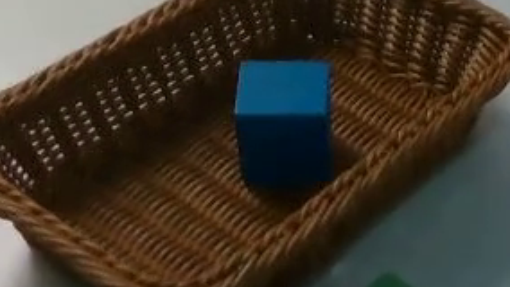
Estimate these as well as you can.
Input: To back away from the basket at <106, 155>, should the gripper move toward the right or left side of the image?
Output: right
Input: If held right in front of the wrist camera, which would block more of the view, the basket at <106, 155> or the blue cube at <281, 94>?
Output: the basket
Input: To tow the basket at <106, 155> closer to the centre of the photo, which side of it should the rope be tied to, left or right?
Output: right
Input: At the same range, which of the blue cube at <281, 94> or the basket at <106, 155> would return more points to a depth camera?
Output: the basket
